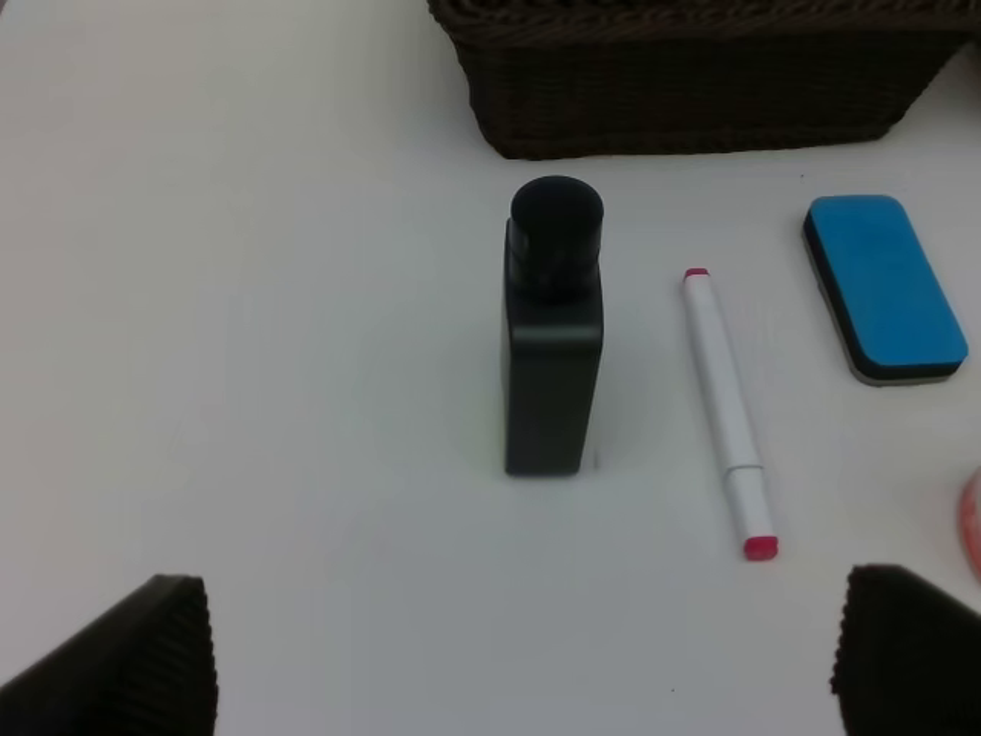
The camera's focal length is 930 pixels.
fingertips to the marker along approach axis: 28 centimeters.
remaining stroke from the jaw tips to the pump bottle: 21 centimeters.
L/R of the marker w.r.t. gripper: Right.
